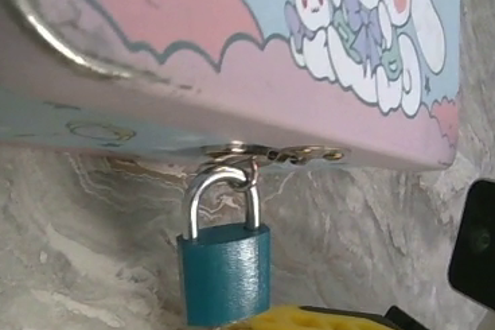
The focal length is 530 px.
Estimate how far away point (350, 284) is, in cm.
29.3
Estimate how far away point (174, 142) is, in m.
0.108
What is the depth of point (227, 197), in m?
0.203
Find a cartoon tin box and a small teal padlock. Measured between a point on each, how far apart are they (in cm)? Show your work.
Cartoon tin box: at (147, 35), depth ≈ 6.2 cm
Small teal padlock: at (223, 257), depth ≈ 13.4 cm
Offset across the image ≈ 3.1 cm
Depth offset = 13.4 - 6.2 = 7.2 cm
Total distance = √(offset across the image² + depth offset²) = √(3.1² + 7.2²) = 7.8 cm
